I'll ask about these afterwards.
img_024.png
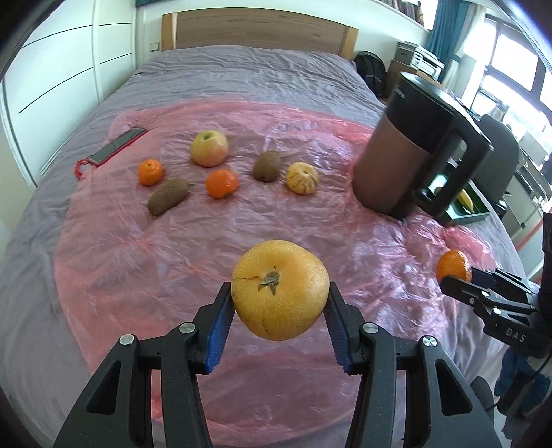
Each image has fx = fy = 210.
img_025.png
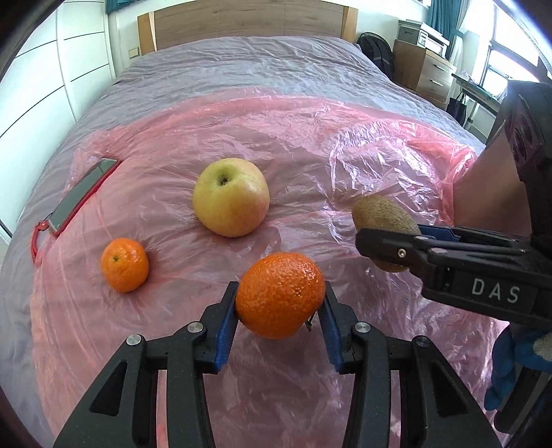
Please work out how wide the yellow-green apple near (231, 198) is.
Approximately 65mm

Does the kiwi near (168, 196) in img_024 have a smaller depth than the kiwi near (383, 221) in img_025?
Nope

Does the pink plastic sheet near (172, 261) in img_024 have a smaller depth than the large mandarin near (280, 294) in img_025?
Nope

